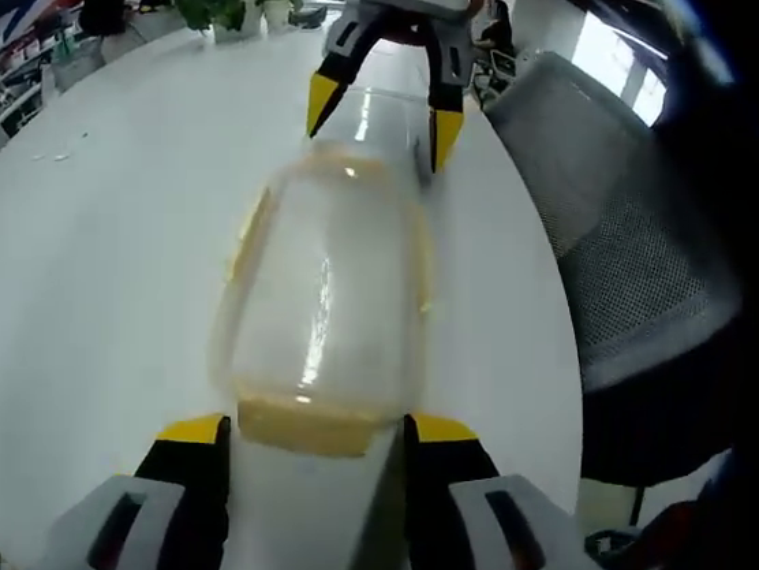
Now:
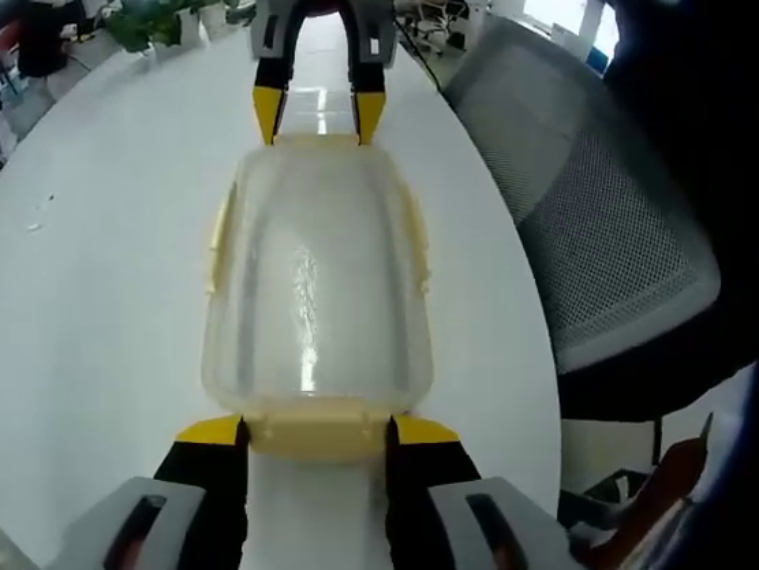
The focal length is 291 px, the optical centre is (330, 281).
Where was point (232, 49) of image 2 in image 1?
[290, 48]
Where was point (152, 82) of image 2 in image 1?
[206, 57]
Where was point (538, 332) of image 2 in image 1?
[567, 341]
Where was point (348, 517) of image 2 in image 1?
[336, 519]
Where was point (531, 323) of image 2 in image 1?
[561, 330]
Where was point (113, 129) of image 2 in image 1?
[162, 87]
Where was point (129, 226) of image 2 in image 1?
[158, 164]
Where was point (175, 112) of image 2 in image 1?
[226, 82]
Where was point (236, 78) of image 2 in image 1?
[291, 65]
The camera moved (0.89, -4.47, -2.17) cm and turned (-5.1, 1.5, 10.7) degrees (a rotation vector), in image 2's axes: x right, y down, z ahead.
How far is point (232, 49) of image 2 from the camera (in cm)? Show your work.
In image 1: (290, 48)
Lens distortion: too large to triangulate
Estimated depth ≈ 46.4 cm
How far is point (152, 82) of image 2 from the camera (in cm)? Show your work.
In image 1: (206, 57)
Lens distortion: too large to triangulate
Estimated depth ≈ 41.8 cm
